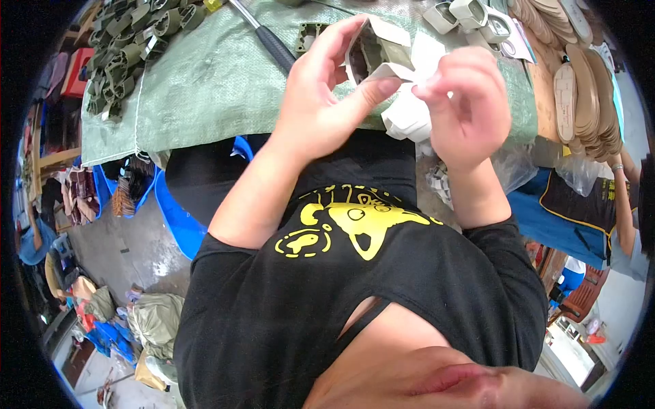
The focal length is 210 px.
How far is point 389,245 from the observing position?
0.217 metres

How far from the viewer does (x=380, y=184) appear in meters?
0.424

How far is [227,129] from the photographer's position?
0.263 m

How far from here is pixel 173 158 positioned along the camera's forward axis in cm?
42.1

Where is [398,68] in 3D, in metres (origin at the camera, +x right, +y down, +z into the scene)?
(0.041, -0.089, 0.110)

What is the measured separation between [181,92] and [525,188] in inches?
53.33

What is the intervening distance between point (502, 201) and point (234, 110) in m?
0.418

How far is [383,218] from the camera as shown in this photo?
0.248 metres

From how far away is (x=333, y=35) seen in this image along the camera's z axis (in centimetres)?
11.6

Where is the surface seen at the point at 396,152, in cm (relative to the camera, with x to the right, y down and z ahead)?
(13.3, -11.7, 43.0)

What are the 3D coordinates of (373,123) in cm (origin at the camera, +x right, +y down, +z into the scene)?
(5.8, -12.5, 29.4)

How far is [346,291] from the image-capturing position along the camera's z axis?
183mm

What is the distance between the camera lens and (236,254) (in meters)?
0.234

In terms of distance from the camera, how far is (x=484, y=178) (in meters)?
0.209
